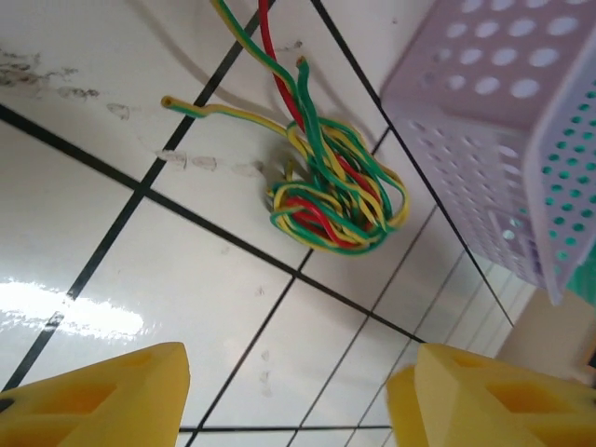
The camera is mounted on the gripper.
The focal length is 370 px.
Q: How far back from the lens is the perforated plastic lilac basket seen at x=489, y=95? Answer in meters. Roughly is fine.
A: 0.15 m.
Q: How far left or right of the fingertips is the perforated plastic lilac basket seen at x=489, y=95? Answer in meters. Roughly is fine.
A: 0.08 m right.
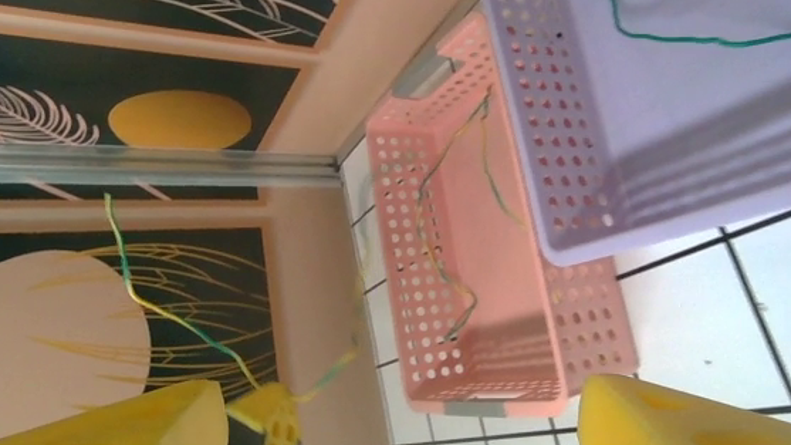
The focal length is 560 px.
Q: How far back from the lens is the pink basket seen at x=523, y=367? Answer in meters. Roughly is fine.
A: 0.49 m.
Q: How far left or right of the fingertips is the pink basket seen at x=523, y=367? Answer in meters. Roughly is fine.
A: 0.12 m right.
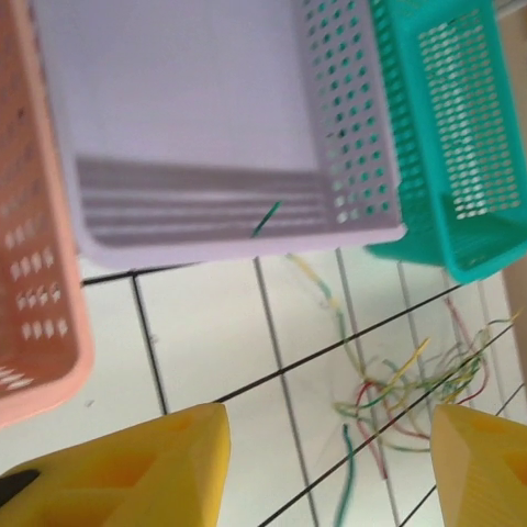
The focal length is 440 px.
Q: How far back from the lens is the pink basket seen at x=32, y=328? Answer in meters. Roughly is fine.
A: 0.20 m.
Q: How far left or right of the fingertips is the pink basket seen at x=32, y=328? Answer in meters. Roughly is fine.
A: 0.14 m left.
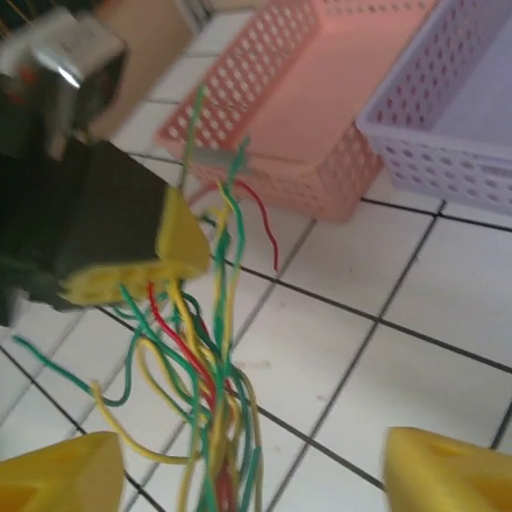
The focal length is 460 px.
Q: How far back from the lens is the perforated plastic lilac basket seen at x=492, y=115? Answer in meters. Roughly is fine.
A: 0.38 m.
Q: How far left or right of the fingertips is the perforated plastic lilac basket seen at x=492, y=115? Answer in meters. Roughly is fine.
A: 0.21 m right.
